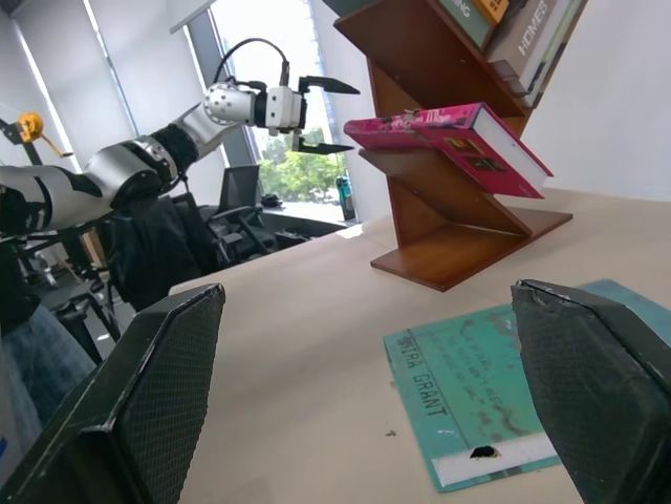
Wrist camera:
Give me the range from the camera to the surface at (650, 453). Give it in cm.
5.9
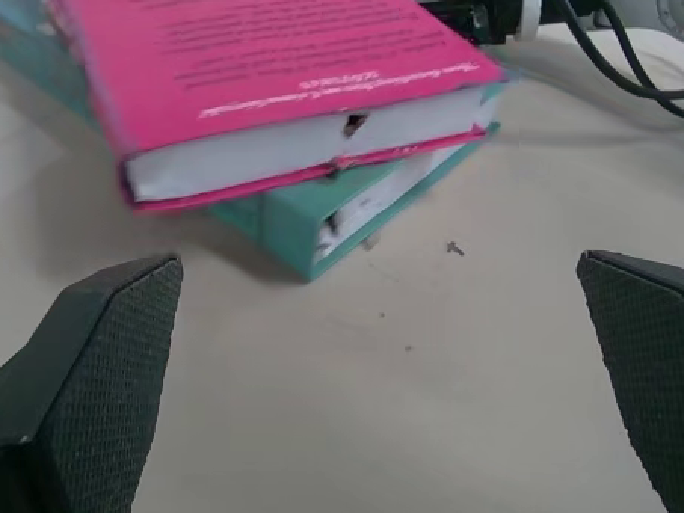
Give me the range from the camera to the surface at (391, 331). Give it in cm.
21.9
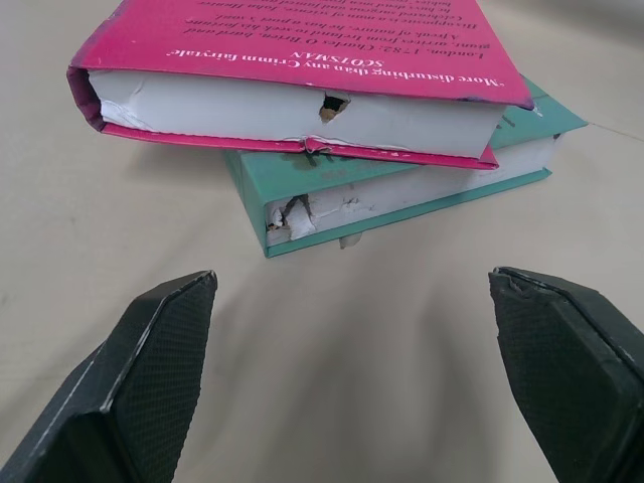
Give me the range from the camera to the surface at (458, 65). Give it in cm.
14.4
